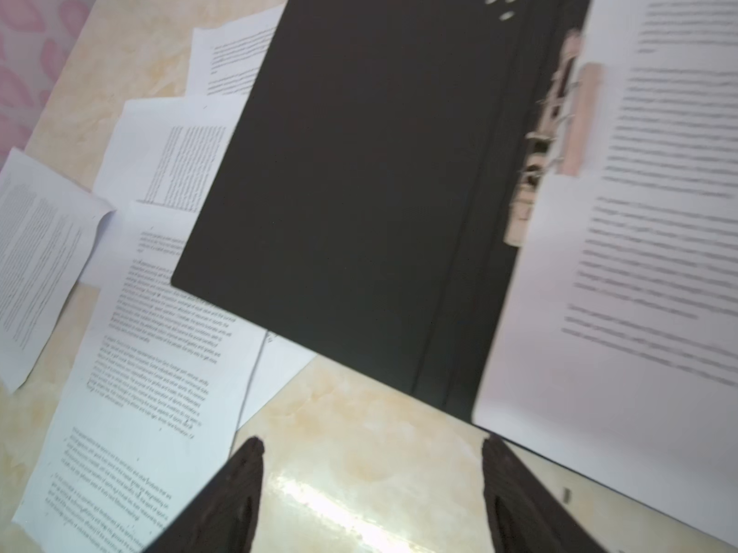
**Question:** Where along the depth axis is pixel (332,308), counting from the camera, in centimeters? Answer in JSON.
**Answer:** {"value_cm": 22.3}

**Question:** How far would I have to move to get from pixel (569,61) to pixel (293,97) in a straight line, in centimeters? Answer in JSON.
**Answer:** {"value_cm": 21.9}

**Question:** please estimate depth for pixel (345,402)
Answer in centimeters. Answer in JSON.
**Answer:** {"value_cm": 20.7}

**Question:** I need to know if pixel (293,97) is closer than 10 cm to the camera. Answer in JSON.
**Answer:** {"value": false}

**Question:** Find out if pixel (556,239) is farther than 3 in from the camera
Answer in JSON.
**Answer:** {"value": true}

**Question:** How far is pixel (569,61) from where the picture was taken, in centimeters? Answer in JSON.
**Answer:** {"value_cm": 20.7}

